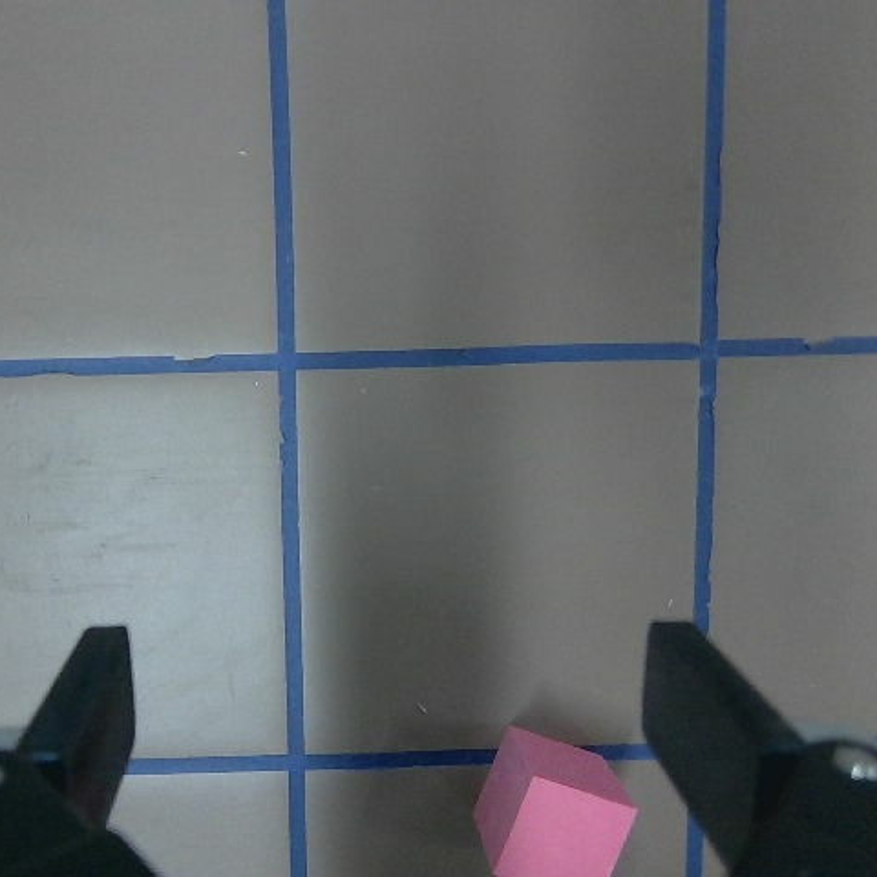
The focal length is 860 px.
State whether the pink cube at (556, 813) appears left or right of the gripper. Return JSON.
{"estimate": "right"}
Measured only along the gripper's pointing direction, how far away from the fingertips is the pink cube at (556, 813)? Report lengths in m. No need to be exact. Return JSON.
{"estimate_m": 0.25}
